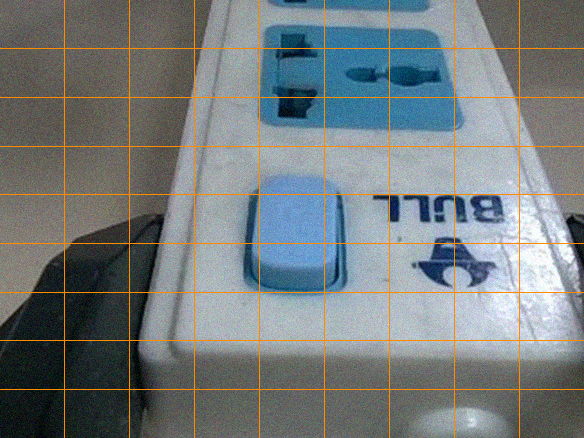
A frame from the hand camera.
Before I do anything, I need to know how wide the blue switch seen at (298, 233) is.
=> 1.3 cm
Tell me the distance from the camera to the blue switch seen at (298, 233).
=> 9.0 cm
